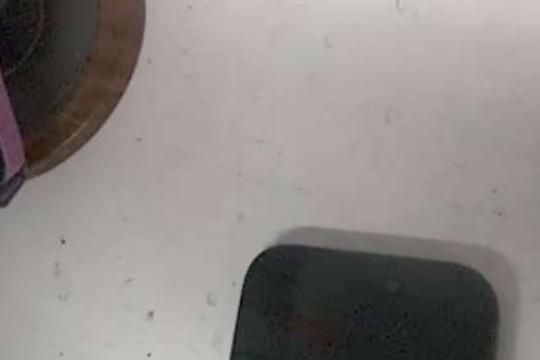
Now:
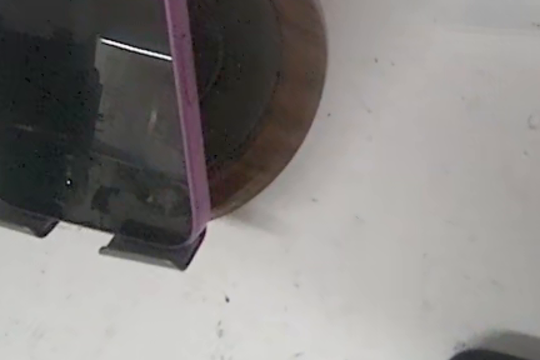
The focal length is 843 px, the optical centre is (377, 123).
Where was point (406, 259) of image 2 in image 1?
[221, 179]
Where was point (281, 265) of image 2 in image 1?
[111, 203]
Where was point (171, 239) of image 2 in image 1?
out of view
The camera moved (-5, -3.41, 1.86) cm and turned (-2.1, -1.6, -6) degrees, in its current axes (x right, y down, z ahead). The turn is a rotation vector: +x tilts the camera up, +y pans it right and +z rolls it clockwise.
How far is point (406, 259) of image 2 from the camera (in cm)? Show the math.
Same point in image 1: (221, 179)
Lens distortion: small, but non-square pixels can throw off triangulation
Estimated depth: about 24.0 cm
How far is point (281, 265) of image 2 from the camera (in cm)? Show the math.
Same point in image 1: (111, 203)
Lens distortion: small, but non-square pixels can throw off triangulation
Estimated depth: about 24.9 cm
